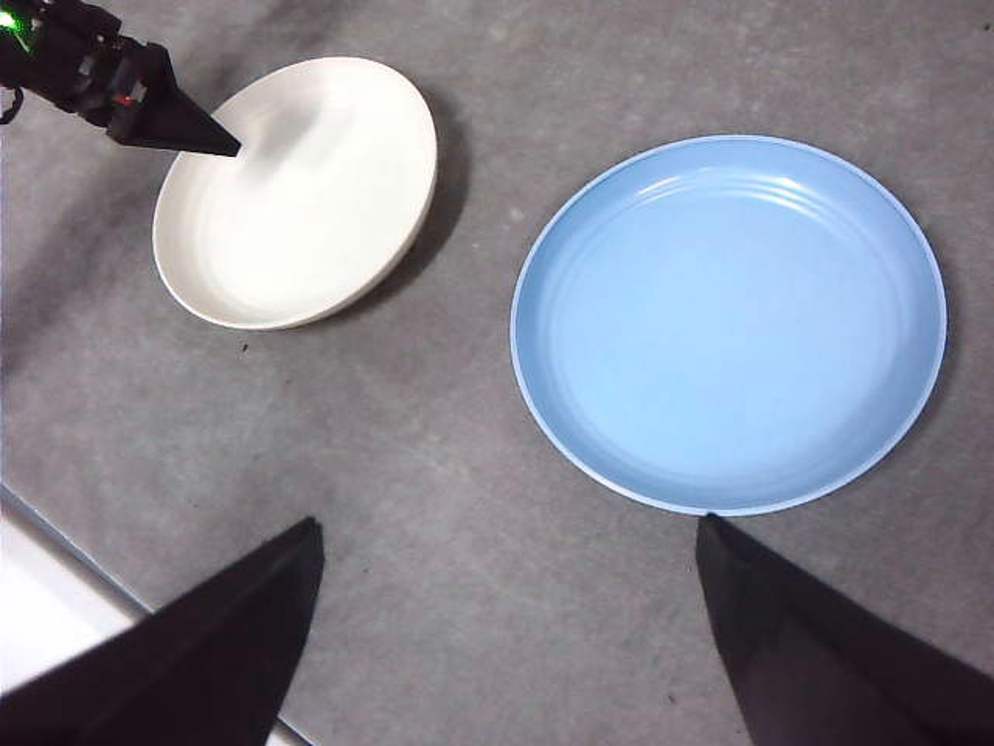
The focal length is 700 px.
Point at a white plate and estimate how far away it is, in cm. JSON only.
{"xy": [271, 237], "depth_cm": 46.3}
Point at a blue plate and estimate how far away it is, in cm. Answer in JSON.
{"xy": [730, 310], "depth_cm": 35.7}
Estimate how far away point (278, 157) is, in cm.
48.6
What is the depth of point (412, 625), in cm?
34.8
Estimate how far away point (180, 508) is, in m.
0.410
